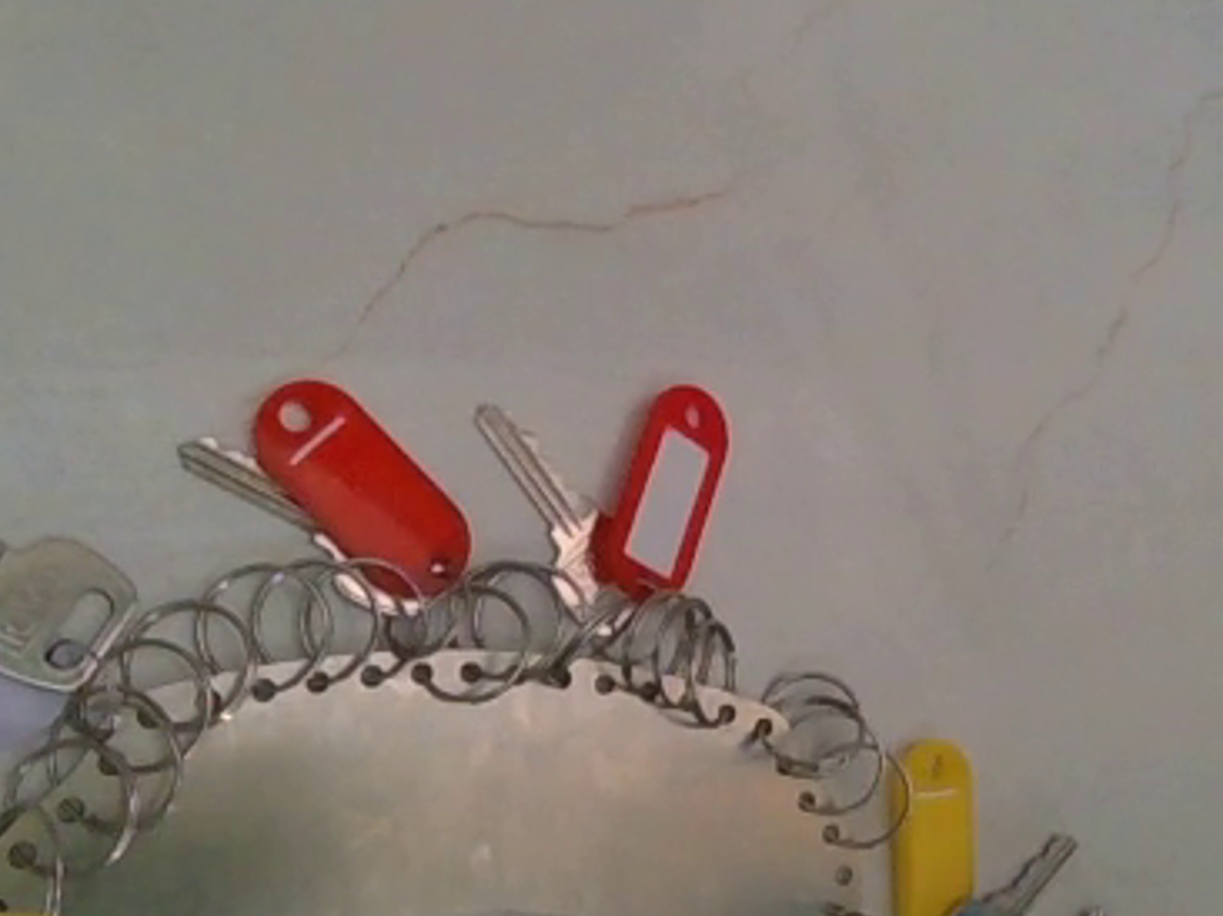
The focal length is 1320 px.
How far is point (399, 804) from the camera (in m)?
0.25
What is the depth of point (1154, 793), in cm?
33.9
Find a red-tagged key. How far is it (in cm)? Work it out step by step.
Location: (329, 456)
Opposite edges: (268, 396), (453, 580)
Size in pixels = √((453 − 268)² + (580 − 396)²) = 261 px
Actual size ≈ 4.9 cm
Depth = focal length × actual size / size in pixels = 1320 × 4.9 / 261 = 24.8 cm
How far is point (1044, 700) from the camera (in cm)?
32.6
